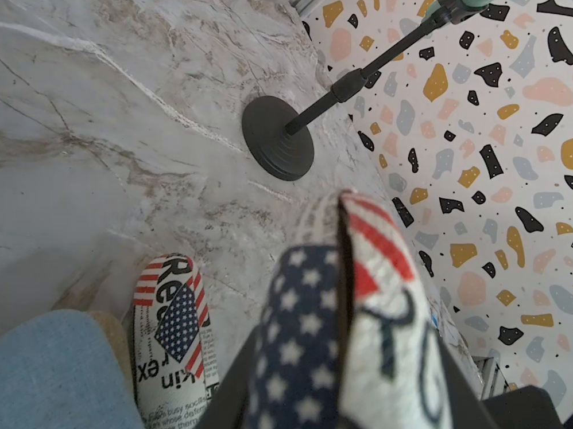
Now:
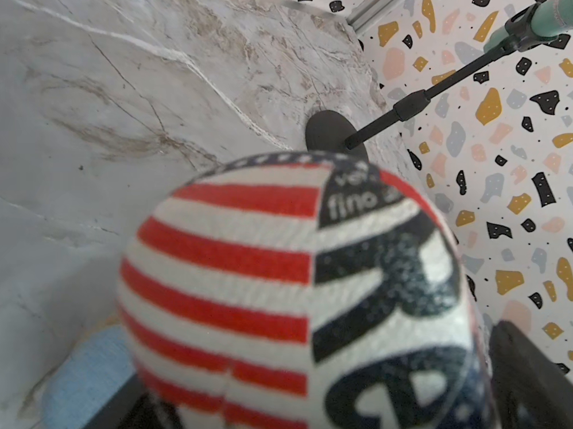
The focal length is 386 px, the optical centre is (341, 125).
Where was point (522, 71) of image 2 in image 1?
[465, 46]
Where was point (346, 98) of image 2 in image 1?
[289, 83]
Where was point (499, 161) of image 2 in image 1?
[448, 136]
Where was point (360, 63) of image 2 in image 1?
[304, 45]
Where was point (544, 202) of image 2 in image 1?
[492, 174]
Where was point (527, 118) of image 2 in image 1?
[472, 92]
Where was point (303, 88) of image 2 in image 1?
[239, 74]
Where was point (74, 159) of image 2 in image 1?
out of view
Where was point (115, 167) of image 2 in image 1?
[3, 174]
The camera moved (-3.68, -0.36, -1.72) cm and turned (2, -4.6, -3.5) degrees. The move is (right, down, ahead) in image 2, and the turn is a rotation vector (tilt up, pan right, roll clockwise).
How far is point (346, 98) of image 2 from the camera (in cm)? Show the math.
Match in image 1: (289, 83)
Lens distortion: small
Corrected for the turn = (289, 83) rotated by (-2, 4.6, 3.5) degrees = (323, 95)
Parallax in x = 323 - 346 = -23 px
Pixels from centre = 323 - 341 = -18 px
Depth = (focal length · move right - pixels from centre · move ahead) / parallax = (386 · (-3.68) - (-18) · (-1.72)) / (-23) = (-1420.48 - 30.96) / (-23) = -1451.44 / (-23) = 63.1 cm
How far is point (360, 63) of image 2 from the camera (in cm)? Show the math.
Match in image 1: (304, 45)
Lens distortion: small
Corrected for the turn = (304, 45) rotated by (-2, 4.6, 3.5) degrees = (340, 58)
Parallax in x = 340 - 360 = -20 px
Pixels from centre = 340 - 341 = -1 px
Depth = (focal length · move right - pixels from centre · move ahead) / parallax = (386 · (-3.68) - (-1) · (-1.72)) / (-20) = (-1420.48 - 1.72) / (-20) = -1422.2 / (-20) = 71.1 cm
